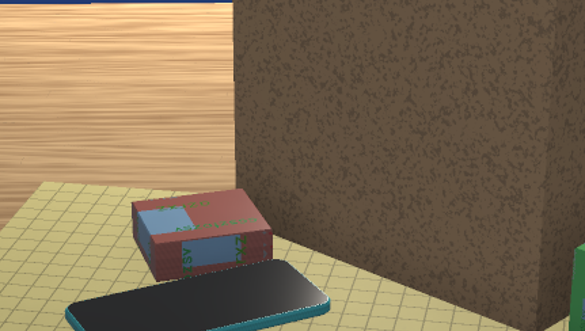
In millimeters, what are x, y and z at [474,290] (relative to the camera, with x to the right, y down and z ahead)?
(115, 80, 1023)

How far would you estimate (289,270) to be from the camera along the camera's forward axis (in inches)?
41.99

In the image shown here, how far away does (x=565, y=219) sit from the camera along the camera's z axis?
0.989 m

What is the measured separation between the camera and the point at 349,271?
108.3cm

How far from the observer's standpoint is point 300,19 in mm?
1061

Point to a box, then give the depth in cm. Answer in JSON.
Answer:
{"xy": [200, 234], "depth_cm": 107.3}

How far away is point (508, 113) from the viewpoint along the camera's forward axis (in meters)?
0.964

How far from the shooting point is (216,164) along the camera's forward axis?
1262 millimetres

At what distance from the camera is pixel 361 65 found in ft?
3.395

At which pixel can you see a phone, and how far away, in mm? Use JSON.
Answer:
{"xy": [194, 311], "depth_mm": 1012}

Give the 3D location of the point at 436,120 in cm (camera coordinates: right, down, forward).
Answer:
(9.0, -2.8, 100.4)

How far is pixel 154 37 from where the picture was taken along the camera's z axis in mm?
1567
